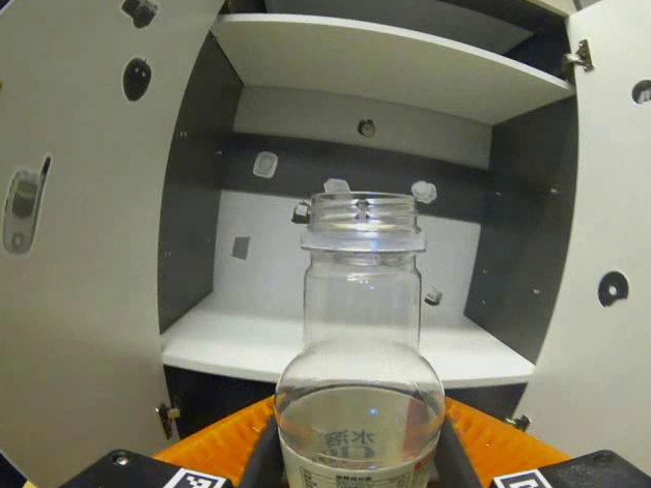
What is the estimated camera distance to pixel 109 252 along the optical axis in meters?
0.221

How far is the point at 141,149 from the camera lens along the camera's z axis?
24.3cm

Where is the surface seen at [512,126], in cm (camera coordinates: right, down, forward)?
(32.6, -24.2, 48.8)

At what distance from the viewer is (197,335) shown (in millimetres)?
384

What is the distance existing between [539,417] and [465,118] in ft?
1.916

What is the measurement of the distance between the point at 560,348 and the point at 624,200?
0.203 m

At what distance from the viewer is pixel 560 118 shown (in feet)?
1.151

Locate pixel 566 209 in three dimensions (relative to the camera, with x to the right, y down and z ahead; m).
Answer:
(0.300, -0.052, 0.334)

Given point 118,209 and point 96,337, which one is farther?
point 118,209

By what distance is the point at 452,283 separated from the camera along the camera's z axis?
23.41 inches

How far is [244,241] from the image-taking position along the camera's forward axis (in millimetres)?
571

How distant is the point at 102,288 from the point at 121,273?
3.2cm

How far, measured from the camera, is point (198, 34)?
0.873ft

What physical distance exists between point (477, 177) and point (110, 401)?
660 mm

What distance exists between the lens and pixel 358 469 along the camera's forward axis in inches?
3.10

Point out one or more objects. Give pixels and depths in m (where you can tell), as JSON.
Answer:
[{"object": "cabinet shelf", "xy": [237, 348], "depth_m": 0.365}, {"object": "clear bottle", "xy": [360, 374]}]

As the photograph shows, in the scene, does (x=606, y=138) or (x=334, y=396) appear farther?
(x=606, y=138)

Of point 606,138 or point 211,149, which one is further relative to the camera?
point 211,149
